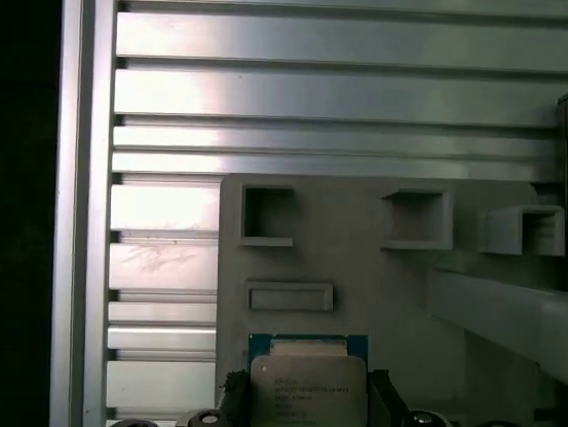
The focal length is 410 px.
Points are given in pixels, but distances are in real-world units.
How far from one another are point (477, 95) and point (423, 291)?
0.470 feet

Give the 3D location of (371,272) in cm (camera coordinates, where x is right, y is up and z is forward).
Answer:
(5.9, -3.9, 27.4)

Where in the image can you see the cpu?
[308,411]

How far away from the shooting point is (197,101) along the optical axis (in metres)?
0.282

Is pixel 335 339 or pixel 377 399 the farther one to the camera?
pixel 335 339

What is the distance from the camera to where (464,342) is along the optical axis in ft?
0.899

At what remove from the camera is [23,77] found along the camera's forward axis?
1.105m

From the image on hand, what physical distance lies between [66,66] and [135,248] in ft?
0.440

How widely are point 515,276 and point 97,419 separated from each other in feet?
0.989

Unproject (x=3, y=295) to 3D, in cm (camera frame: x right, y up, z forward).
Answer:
(-75.4, -22.1, 107.5)

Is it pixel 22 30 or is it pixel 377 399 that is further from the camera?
pixel 22 30

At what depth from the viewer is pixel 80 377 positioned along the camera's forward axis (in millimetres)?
270

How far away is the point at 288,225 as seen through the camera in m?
0.274

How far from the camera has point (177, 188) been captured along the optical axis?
279mm

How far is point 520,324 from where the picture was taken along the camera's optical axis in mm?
170

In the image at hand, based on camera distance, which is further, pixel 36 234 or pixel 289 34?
pixel 36 234

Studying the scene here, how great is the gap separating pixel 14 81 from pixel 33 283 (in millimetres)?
552

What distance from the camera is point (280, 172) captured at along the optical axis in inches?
11.09
